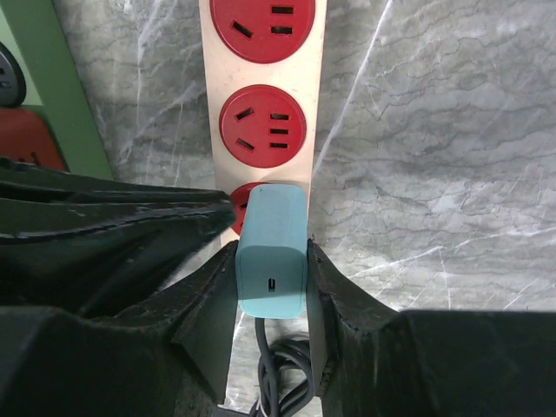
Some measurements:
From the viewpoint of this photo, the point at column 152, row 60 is 0.174 m away.
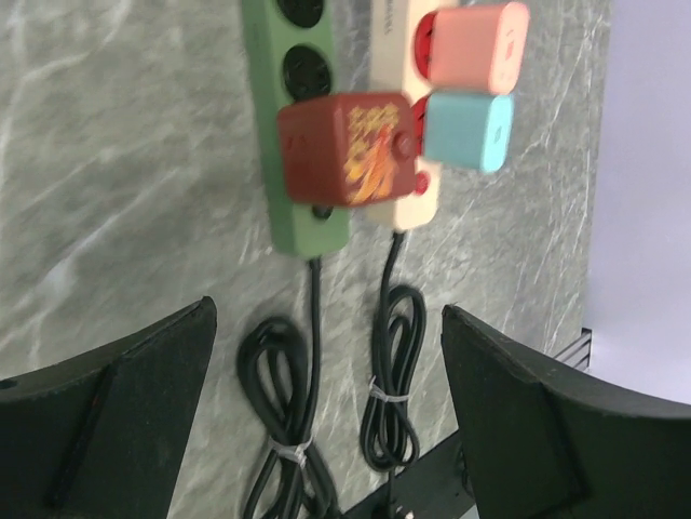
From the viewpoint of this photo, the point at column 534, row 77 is 0.485 m away.
